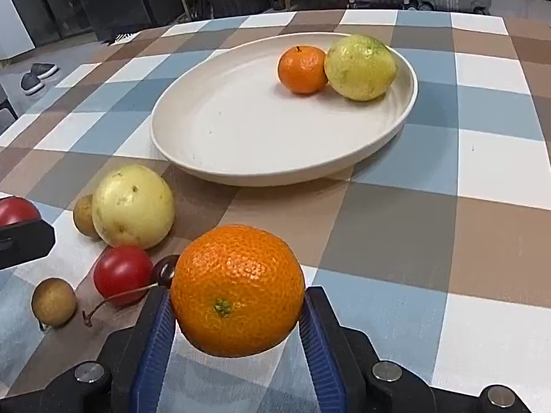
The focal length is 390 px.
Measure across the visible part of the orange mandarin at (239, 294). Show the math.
True size ≈ 4.2 cm
Edges: (214, 228), (261, 352)
Size in pixels = sqrt((261 - 214)^2 + (352 - 228)^2) = 133 px
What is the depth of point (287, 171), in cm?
22.4
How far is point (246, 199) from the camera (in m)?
0.26
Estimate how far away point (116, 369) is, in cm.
8.2
